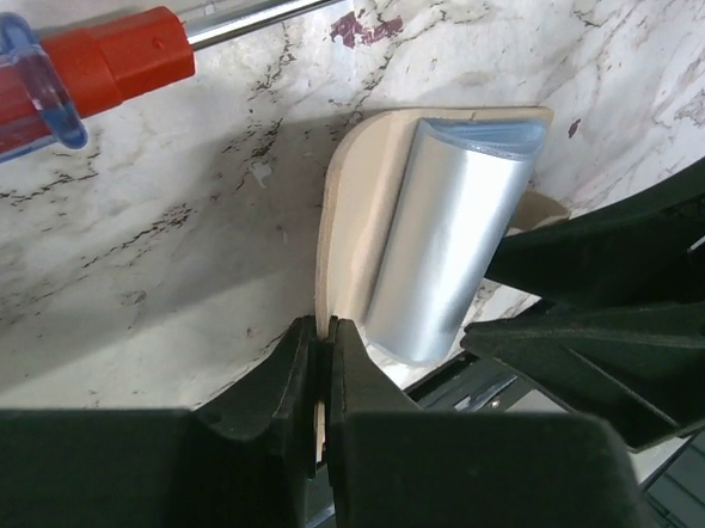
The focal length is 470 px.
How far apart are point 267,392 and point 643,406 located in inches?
6.27

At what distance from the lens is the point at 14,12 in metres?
0.09

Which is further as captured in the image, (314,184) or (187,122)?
(314,184)

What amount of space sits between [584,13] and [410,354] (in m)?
0.15

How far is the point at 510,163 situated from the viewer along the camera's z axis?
15.5 centimetres

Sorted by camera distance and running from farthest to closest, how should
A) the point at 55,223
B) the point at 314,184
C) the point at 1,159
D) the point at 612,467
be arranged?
the point at 314,184 → the point at 55,223 → the point at 1,159 → the point at 612,467

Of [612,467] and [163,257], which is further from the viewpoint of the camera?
[163,257]

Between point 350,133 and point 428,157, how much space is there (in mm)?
29

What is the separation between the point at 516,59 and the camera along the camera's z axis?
0.586ft

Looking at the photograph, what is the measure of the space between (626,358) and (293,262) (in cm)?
12.3

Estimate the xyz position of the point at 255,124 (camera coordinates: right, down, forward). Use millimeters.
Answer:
(-27, -38, 128)

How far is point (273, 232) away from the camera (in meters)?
0.15

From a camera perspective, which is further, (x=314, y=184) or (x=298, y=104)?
(x=314, y=184)

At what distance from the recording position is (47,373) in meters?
0.13

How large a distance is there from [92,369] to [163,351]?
21mm

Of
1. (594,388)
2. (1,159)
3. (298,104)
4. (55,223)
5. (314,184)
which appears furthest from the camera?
(594,388)

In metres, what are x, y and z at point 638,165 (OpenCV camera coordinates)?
(0.190, -0.066, 0.312)

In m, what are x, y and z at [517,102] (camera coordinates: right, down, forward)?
(0.068, -0.067, 0.194)

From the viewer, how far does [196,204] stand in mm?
131

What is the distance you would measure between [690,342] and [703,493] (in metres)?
2.69

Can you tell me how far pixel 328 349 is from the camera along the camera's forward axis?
0.13 meters

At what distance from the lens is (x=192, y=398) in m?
0.17

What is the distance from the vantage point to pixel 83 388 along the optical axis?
0.14 metres
